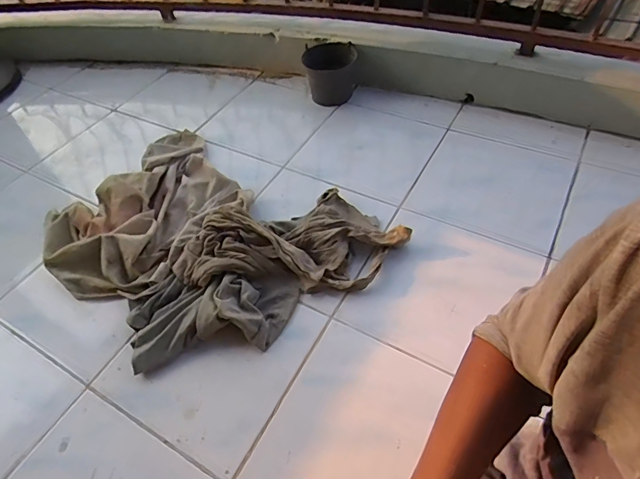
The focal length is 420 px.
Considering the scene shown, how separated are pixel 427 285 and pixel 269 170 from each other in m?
0.520

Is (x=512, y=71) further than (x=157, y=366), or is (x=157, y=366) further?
(x=512, y=71)

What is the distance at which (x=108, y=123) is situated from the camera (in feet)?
5.940

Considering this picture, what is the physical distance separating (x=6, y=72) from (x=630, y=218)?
79.99 inches

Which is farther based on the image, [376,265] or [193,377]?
[376,265]

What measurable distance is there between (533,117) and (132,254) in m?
0.973

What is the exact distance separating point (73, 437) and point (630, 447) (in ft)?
2.400

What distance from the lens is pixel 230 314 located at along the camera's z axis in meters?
0.699

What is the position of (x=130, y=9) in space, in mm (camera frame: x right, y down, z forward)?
(-596, -726, 1312)

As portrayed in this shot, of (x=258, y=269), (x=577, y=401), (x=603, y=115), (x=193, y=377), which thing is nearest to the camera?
(x=577, y=401)

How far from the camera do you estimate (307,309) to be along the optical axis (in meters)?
0.761

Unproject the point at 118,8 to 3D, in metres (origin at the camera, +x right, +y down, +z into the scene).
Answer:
(-0.639, -0.733, 1.318)

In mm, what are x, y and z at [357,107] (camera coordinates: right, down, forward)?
(103, -362, 1137)

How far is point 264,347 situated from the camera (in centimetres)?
71.6

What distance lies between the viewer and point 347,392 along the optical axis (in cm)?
66.3

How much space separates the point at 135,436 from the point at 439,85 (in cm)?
109.2

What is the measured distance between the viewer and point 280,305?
0.761m

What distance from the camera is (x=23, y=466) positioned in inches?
25.03

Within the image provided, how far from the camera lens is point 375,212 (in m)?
0.935

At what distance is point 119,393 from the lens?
689 mm

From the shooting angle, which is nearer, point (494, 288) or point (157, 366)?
point (157, 366)

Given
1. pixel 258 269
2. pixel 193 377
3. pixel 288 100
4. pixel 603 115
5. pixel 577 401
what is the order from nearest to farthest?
pixel 577 401 < pixel 193 377 < pixel 258 269 < pixel 603 115 < pixel 288 100

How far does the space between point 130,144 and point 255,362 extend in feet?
5.051
